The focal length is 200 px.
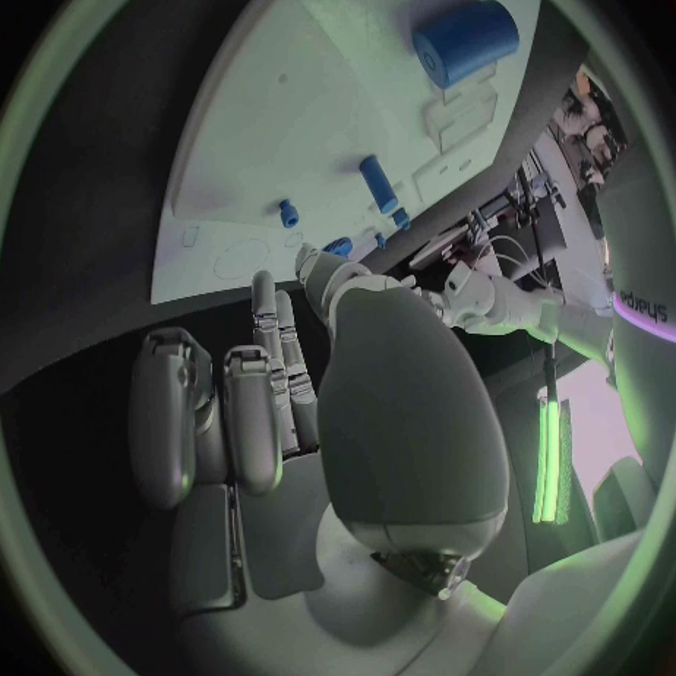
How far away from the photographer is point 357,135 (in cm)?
11.6

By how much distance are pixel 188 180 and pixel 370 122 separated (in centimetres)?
12.4

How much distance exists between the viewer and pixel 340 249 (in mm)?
277

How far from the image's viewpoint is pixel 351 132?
0.363 ft

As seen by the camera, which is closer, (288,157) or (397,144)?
(288,157)

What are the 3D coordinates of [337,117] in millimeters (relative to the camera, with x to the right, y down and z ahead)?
(0, -111, 95)

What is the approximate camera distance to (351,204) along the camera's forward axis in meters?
0.204

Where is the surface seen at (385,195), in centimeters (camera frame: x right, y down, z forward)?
(3.6, -8.5, 13.0)

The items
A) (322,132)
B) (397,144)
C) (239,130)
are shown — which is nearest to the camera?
(239,130)

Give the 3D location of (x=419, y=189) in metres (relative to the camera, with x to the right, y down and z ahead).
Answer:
(0.112, -0.164, 0.229)

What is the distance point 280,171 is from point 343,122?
0.050 meters

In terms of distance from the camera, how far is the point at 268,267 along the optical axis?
23.9 centimetres

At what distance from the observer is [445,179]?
23.0cm

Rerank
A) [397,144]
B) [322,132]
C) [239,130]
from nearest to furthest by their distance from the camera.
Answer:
1. [239,130]
2. [322,132]
3. [397,144]

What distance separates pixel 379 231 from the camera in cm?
29.7

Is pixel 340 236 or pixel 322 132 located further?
pixel 340 236

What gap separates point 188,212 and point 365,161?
0.133 metres

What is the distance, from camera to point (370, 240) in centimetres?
34.4

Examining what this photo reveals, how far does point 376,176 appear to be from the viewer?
5.14 inches

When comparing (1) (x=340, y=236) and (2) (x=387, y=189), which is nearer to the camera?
(2) (x=387, y=189)

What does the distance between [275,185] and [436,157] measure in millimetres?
193

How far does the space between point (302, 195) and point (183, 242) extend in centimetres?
9.9

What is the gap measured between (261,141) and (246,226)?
0.077 meters
